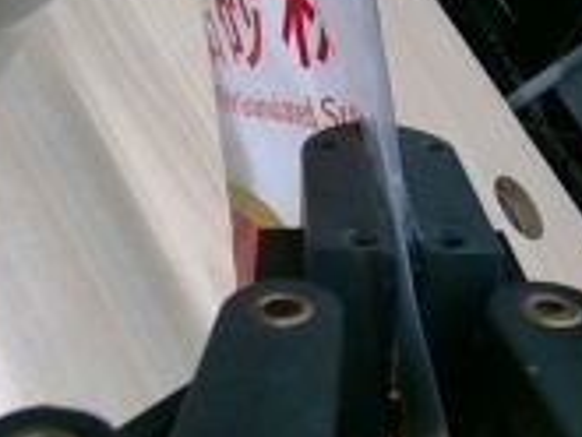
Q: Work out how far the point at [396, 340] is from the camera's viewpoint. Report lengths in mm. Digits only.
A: 84
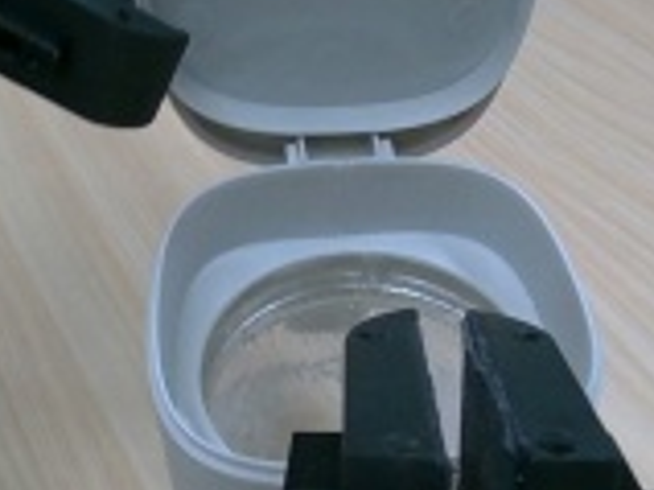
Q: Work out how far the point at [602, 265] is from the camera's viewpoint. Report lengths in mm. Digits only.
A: 310
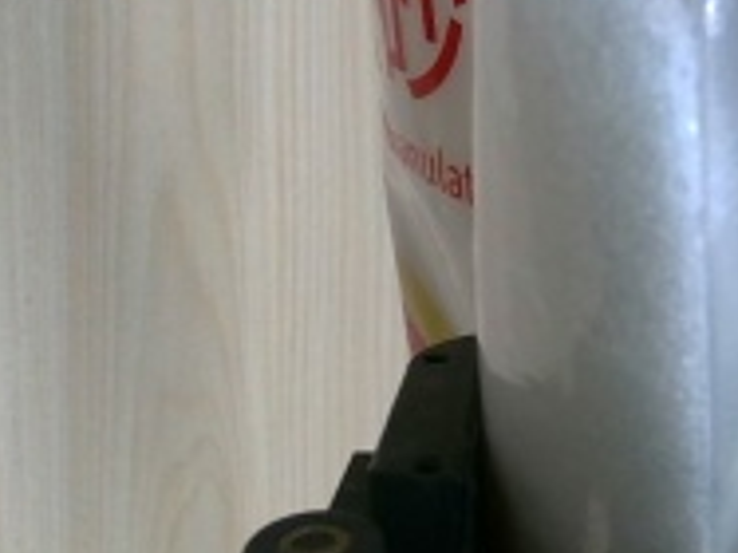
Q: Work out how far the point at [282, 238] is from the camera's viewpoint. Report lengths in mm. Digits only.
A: 303
